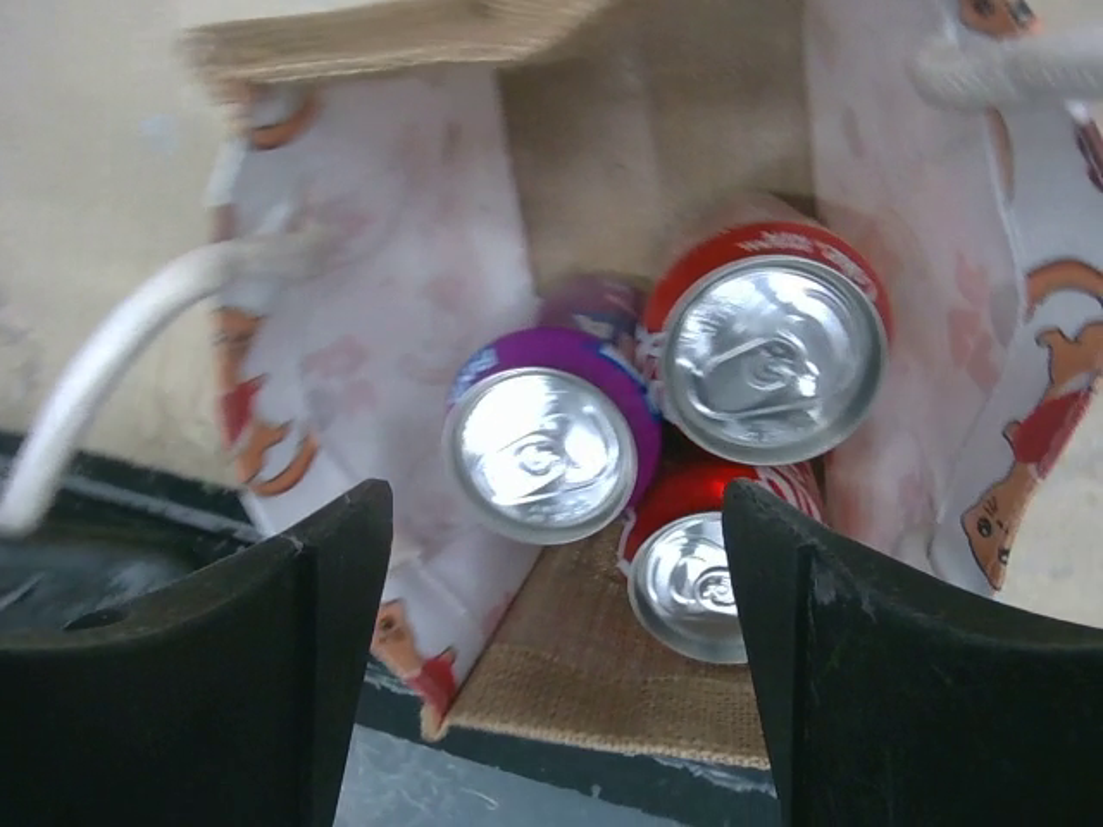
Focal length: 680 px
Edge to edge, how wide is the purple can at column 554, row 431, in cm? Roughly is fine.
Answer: Looks like 6 cm.
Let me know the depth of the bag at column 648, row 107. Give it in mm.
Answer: About 252 mm.
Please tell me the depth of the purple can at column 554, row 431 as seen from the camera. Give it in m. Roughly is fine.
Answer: Approximately 0.18 m.
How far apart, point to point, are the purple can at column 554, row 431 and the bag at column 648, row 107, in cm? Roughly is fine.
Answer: Estimated: 14 cm.
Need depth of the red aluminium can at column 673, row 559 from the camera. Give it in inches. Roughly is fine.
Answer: It's about 8 in away.
